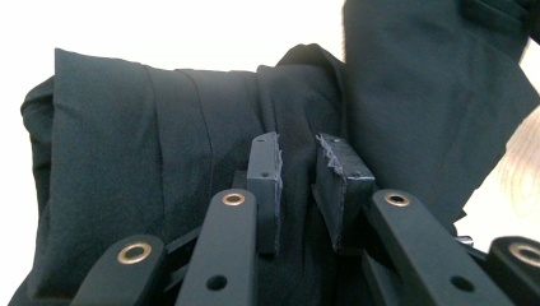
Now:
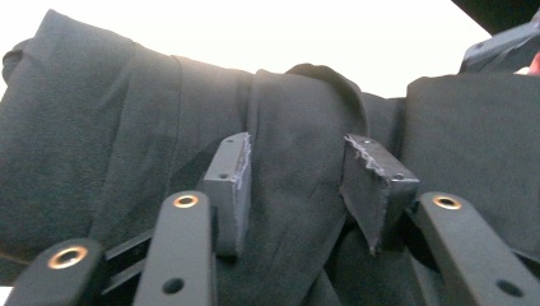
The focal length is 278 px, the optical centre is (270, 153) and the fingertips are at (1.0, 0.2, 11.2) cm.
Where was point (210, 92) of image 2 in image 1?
[226, 100]
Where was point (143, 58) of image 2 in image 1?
[159, 80]
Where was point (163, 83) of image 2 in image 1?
[184, 102]
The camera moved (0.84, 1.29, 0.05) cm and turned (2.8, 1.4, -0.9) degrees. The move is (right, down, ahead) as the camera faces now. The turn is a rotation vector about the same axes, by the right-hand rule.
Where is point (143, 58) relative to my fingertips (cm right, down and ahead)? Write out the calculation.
In image 1: (159, 80)
Lens distortion: small
Corrected for the turn = (159, 80) rotated by (-2.8, -1.4, 0.9) degrees = (153, 92)
Parallax in y = 92 - 58 = 34 px
Pixels from centre = 92 - 153 = -61 px
Depth = (focal length · move down - pixels from centre · move ahead) / parallax = (278 · 1.29 - (-61) · 0.05) / 34 = (358.62 - (-3.05)) / 34 = 361.67 / 34 = 10.6 cm
Right of the camera = (x - centre x) · depth / focal length = (143 - 270) · 10.6 / 278 = -4.8 cm
Down from the camera = (y - centre y) · depth / focal length = (58 - 153) · 10.6 / 278 = -3.6 cm
Offset = (right, down, depth) - fingertips = (-4.8, -3.6, 10.6) - (1.0, 0.2, 11.2) = (-5.8, -3.8, -0.6) cm
Between the fingers? no
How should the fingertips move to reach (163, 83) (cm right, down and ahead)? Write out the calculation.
In image 1: (184, 102)
Lens distortion: small
Corrected for the turn = (184, 102) rotated by (-2.8, -1.4, 0.9) degrees = (178, 114)
Parallax in y = 114 - 83 = 31 px
Pixels from centre = 114 - 153 = -39 px
Depth = (focal length · move down - pixels from centre · move ahead) / parallax = (278 · 1.29 - (-39) · 0.05) / 31 = (358.62 - (-1.95)) / 31 = 360.57 / 31 = 11.6 cm
Right of the camera = (x - centre x) · depth / focal length = (163 - 270) · 11.6 / 278 = -4.5 cm
Down from the camera = (y - centre y) · depth / focal length = (83 - 153) · 11.6 / 278 = -2.9 cm
Offset = (right, down, depth) - fingertips = (-4.5, -2.9, 11.6) - (1.0, 0.2, 11.2) = (-5.5, -3.1, 0.4) cm
Between the fingers? no
